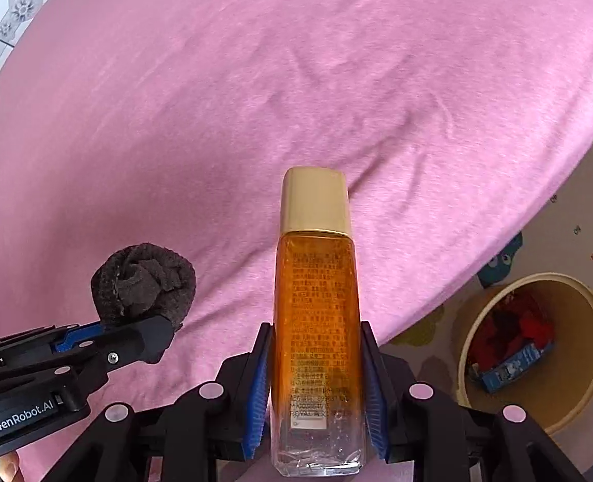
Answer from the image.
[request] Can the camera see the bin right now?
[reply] Yes.
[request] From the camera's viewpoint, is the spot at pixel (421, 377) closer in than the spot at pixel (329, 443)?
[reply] No.
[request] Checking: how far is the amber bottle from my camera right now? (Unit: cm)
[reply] Approx. 10.3cm.
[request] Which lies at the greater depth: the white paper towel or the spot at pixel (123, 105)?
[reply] Not found.
